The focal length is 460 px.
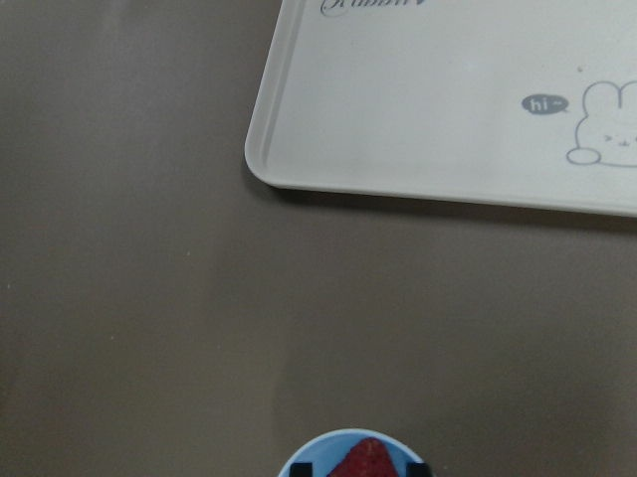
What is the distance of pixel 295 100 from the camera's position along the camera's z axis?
35.6cm

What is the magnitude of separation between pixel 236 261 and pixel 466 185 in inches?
6.49

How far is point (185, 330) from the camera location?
31.8cm

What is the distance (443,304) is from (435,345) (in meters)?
0.025

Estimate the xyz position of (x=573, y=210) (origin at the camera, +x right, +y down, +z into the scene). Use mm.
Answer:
(152, -16, 275)

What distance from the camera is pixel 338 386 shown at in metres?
0.281

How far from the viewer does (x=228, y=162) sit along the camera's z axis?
1.161 feet

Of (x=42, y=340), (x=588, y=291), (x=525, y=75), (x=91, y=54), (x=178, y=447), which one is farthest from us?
(x=91, y=54)

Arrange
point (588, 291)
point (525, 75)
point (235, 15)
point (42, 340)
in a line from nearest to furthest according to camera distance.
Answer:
point (588, 291) → point (525, 75) → point (42, 340) → point (235, 15)

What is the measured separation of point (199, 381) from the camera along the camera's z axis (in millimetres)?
303

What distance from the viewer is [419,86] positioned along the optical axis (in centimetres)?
33.4

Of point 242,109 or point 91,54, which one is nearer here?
point 242,109

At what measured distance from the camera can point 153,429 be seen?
0.300m

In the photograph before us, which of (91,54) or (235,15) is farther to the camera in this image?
(91,54)

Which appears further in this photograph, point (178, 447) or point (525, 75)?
point (525, 75)

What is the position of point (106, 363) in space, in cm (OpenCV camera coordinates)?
(-15.0, 8.9, 32.4)

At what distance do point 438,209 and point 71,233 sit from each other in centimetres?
28.5

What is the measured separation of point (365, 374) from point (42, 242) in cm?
28.0

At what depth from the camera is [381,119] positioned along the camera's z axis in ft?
1.090

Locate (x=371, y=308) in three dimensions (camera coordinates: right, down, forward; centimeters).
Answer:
(3.3, 4.5, 29.2)

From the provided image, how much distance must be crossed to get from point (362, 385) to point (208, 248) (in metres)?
0.145

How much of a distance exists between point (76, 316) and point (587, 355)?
34.1 cm

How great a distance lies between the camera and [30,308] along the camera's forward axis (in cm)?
35.4
